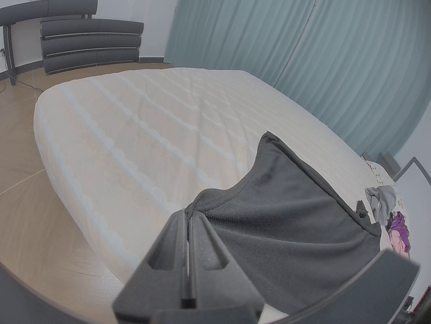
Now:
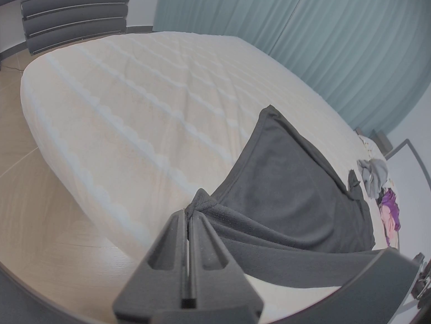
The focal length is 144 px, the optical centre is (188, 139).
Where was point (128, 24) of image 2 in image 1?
[141, 55]
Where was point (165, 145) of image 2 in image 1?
[177, 193]
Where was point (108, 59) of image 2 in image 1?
[122, 97]
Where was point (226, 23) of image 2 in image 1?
[233, 56]
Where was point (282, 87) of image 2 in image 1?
[289, 121]
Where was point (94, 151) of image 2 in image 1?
[109, 196]
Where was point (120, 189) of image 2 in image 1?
[134, 236]
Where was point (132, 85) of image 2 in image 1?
[146, 127]
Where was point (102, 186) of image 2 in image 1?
[115, 232]
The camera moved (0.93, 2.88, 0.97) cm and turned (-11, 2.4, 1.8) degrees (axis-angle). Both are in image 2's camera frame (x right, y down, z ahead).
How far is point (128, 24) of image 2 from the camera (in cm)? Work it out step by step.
Match in image 1: (141, 55)
Lens distortion: too large to triangulate
Depth by eye ≈ 150.7 cm
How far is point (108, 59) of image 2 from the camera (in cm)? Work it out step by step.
Match in image 1: (122, 97)
Lens distortion: too large to triangulate
Depth by eye ≈ 27.1 cm
